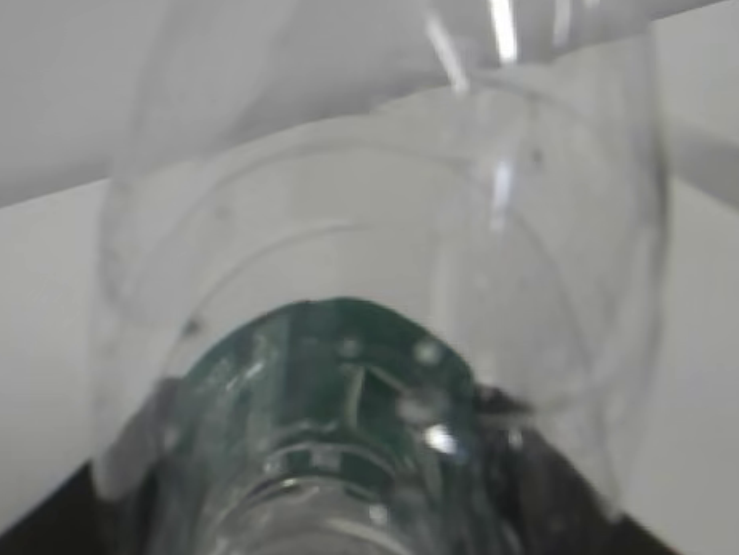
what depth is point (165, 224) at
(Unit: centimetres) It's 26.9cm away.
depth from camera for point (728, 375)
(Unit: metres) About 0.260m.
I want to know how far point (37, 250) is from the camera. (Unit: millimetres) Around 248mm.
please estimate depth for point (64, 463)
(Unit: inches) Roughly 7.4in.
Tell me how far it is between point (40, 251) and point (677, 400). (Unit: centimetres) They're about 20.2cm apart.
